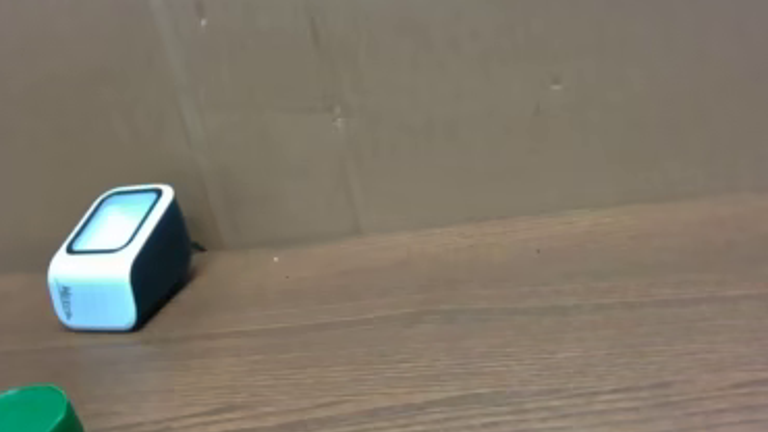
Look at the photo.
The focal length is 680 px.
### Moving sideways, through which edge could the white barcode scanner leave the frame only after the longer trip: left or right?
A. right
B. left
A

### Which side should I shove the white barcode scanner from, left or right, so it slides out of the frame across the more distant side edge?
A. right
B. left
B

